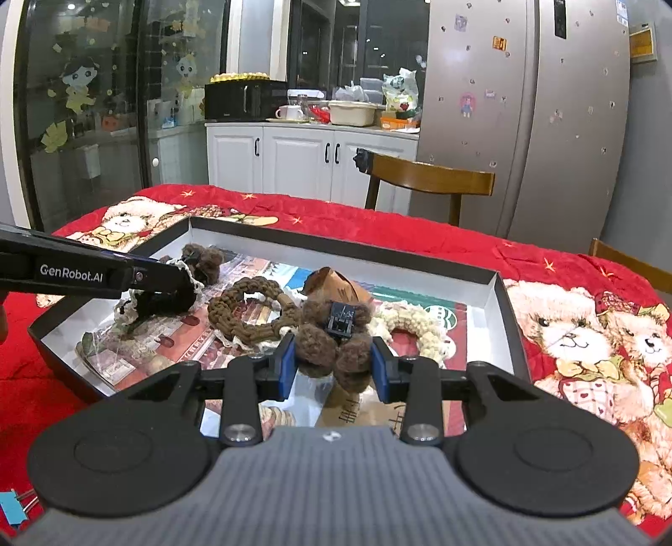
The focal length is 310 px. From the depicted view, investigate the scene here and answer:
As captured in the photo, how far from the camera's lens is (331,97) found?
1923 millimetres

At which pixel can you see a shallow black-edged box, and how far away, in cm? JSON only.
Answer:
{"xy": [500, 290], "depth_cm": 23.6}

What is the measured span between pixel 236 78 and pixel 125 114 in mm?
709

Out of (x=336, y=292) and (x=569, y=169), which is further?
(x=569, y=169)

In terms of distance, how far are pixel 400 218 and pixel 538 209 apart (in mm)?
998

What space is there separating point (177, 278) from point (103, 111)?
1707mm

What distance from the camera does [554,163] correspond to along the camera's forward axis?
97.9cm

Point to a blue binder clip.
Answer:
(15, 506)

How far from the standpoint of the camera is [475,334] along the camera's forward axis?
0.224 m

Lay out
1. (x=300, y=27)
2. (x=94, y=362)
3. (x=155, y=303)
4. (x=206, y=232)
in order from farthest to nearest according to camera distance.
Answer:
(x=300, y=27)
(x=206, y=232)
(x=155, y=303)
(x=94, y=362)

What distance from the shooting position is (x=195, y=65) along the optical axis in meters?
1.638

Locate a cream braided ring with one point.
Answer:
(414,326)

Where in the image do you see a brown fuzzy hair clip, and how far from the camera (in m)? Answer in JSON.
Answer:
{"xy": [334, 340], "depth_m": 0.141}

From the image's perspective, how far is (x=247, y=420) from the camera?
6.1 centimetres

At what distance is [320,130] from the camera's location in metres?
1.601

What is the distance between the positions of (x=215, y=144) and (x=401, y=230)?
72.16 inches

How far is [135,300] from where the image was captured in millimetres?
195

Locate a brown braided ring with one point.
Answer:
(248, 313)

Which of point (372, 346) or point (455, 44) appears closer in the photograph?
point (372, 346)

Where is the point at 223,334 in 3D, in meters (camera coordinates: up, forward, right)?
(-0.047, 0.207, -0.076)

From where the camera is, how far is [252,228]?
30.5 cm

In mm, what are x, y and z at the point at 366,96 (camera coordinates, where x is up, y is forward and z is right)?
(959, 1570, 188)
